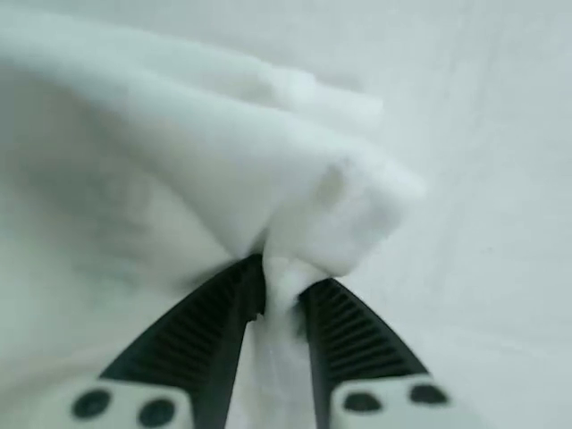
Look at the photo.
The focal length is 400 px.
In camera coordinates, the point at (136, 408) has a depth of 0.072 m.
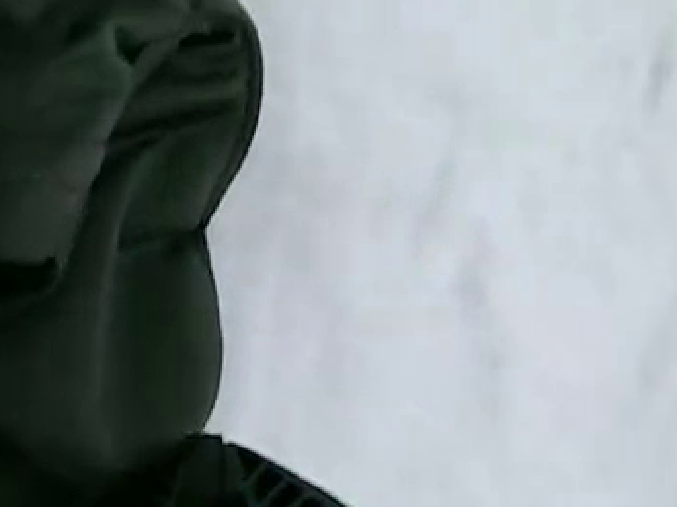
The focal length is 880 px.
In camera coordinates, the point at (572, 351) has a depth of 0.145 m.
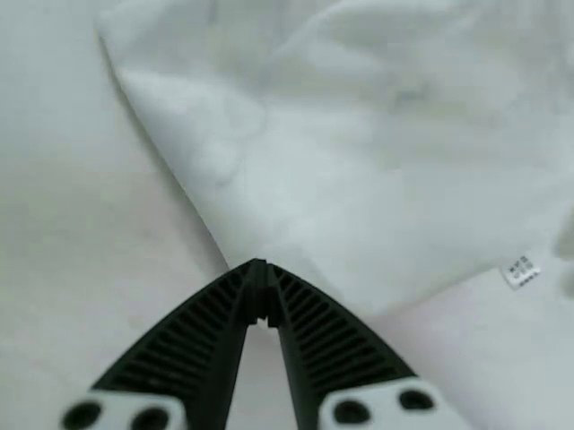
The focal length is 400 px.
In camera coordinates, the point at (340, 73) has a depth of 0.164 m.
